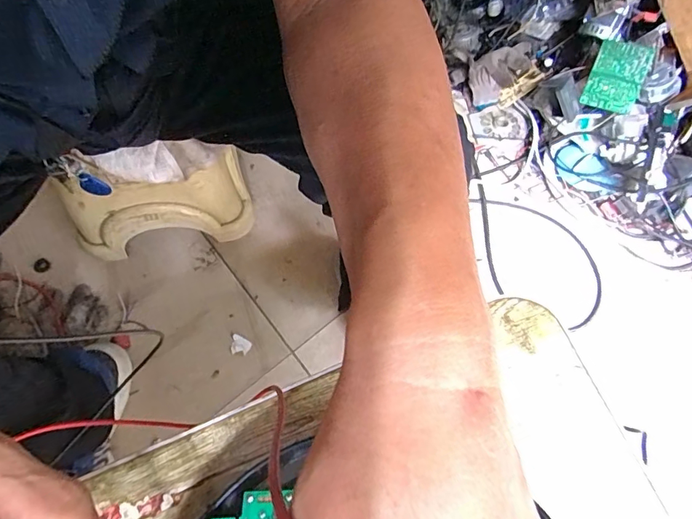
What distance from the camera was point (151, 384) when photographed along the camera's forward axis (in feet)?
2.428

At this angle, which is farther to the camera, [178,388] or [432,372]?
[178,388]

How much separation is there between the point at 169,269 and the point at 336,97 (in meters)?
0.698

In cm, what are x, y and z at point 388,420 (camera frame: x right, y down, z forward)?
(1.1, 4.1, 11.7)

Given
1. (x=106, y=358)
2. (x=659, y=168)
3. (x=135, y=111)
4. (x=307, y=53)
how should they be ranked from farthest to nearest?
(x=659, y=168) → (x=106, y=358) → (x=135, y=111) → (x=307, y=53)

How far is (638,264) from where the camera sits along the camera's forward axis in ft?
2.779

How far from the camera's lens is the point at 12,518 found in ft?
0.575

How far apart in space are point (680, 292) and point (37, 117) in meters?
1.038

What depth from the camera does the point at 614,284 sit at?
0.894 meters

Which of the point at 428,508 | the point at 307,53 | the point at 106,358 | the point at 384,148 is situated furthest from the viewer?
the point at 106,358

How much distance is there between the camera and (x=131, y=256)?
83.0cm

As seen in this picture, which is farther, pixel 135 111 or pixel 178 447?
pixel 135 111

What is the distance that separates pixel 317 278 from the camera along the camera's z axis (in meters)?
0.810

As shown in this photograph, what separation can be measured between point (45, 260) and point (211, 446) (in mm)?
713

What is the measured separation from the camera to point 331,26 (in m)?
0.230

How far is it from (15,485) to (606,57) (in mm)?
995

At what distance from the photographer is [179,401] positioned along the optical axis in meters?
0.736

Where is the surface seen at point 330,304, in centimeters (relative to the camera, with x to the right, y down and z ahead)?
(-2.4, 7.6, 79.2)

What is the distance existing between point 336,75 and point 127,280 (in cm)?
72.5

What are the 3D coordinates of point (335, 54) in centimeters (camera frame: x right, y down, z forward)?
(-0.5, -10.4, 21.9)

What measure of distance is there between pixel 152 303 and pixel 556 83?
84.3 centimetres

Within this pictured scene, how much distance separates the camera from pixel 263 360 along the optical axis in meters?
0.769

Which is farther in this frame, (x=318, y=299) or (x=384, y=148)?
(x=318, y=299)
